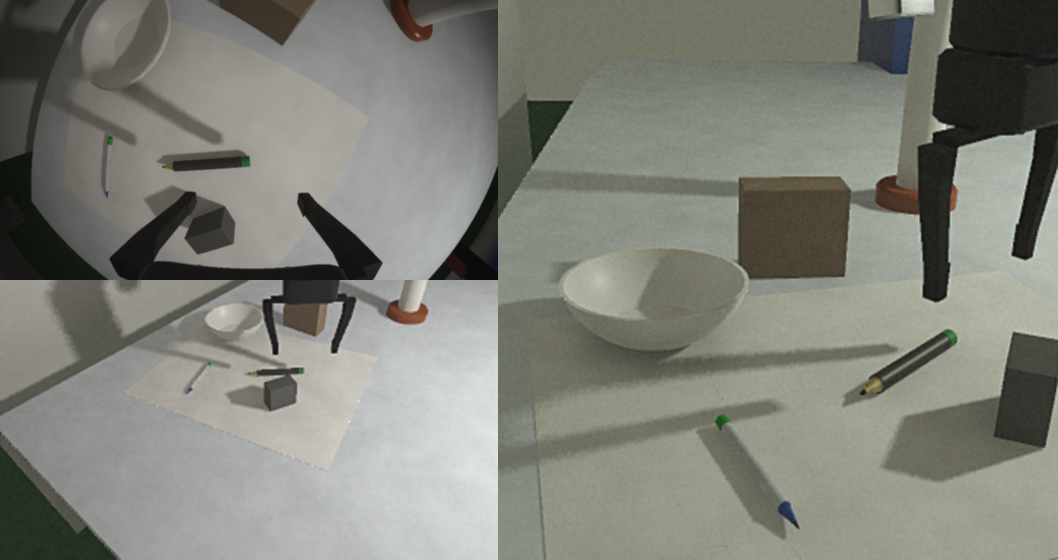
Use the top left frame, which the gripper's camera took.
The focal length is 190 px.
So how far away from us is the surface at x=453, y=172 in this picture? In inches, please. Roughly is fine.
Depth: 9 inches.
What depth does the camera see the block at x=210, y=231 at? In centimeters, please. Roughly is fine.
19 centimeters, roughly.
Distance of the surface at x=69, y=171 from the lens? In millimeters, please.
Maybe 223 millimeters.
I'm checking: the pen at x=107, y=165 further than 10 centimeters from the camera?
Yes.
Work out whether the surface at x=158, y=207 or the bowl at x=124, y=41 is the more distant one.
The surface at x=158, y=207 is the more distant one.
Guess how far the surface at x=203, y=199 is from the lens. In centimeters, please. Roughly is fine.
Roughly 23 centimeters.
